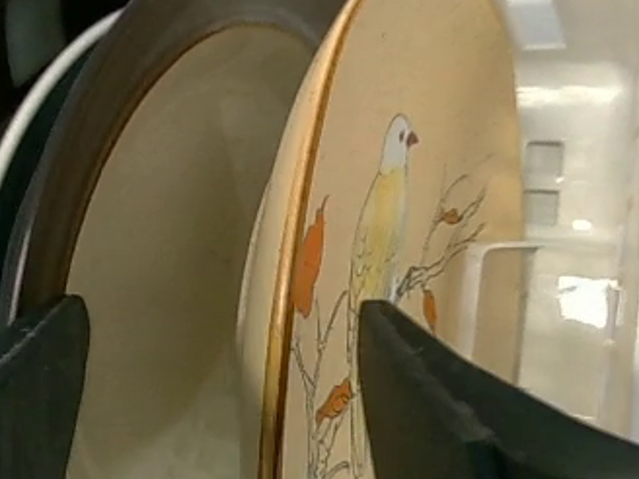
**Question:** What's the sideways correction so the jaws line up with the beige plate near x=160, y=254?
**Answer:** 1.5 cm to the left

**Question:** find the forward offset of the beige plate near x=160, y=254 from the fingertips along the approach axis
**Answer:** about 2.2 cm

